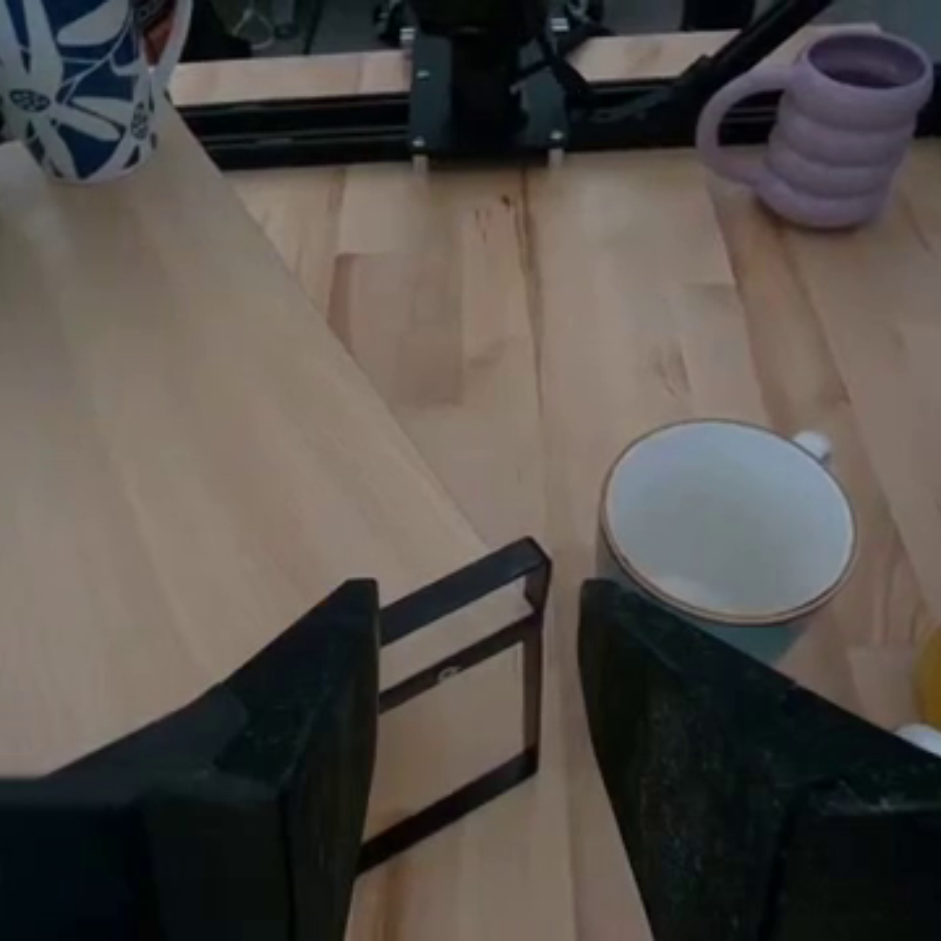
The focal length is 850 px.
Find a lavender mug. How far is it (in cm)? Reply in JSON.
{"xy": [856, 87], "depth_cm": 51.7}
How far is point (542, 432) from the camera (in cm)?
50.1
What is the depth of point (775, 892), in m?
0.06
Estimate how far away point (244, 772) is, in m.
0.06
